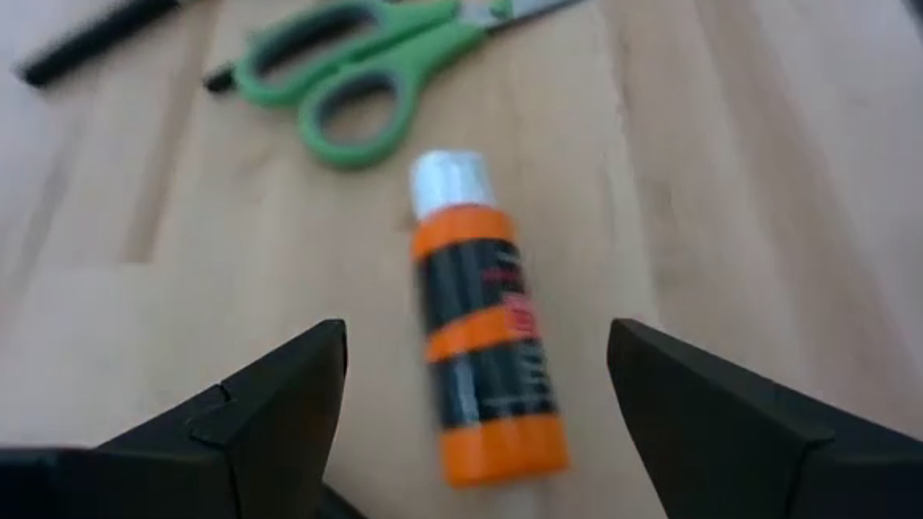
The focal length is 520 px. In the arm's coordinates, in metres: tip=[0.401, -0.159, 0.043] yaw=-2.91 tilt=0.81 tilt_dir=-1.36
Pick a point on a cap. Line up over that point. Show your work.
Cap: at (451, 182)
Where the gripper would land: (471, 364)
Error right in the image ≈ -0.004 m
Error up in the image ≈ 0.057 m
Image right, in the arm's axes = (cos(yaw), sin(yaw)) = (cos(-2.91), sin(-2.91)) = (-0.973, -0.230)
Image up, in the arm's axes = (-sin(yaw), cos(yaw)) = (0.230, -0.973)
Move = error right * image right + error up * image up = -0.004 * (-0.973, -0.230) + 0.057 * (0.230, -0.973) = (0.017, -0.055) m
Goal = tip + move = (0.401, -0.159) + (0.017, -0.055) = (0.418, -0.214) m
Distance to move = sqrt(0.017^2 + (-0.055)^2) = 0.058 m
Lined up to begin with (within 0.02 m)? 0.058 >= 0.02, so no
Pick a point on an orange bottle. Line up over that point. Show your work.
Orange bottle: at (503, 440)
Where the gripper would land: (471, 364)
Error right in the image ≈ 0.007 m
Error up in the image ≈ -0.018 m
Image right, in the arm's axes = (cos(yaw), sin(yaw)) = (cos(-2.91), sin(-2.91)) = (-0.973, -0.230)
Image up, in the arm's axes = (-sin(yaw), cos(yaw)) = (0.230, -0.973)
Move = error right * image right + error up * image up = 0.007 * (-0.973, -0.230) + (-0.018) * (0.230, -0.973) = (-0.011, 0.016) m
Goal = tip + move = (0.401, -0.159) + (-0.011, 0.016) = (0.390, -0.143) m
Distance to move = sqrt((-0.011)^2 + 0.016^2) = 0.019 m
Lined up to begin with (within 0.02 m)? 0.019 < 0.02, so yes
